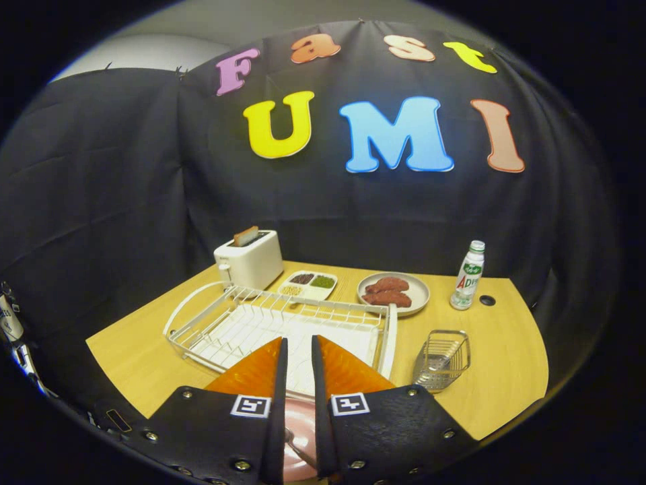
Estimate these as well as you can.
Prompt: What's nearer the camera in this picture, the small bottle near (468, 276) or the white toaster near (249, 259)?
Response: the small bottle

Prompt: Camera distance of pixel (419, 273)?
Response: 71.5cm

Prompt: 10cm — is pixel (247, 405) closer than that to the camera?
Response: yes

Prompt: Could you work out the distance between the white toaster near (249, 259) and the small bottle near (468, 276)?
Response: 56.2cm

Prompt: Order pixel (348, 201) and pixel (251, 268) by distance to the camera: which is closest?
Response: pixel (251, 268)

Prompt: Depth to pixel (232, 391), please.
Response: 7.0cm

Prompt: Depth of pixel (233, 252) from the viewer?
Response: 55.1cm

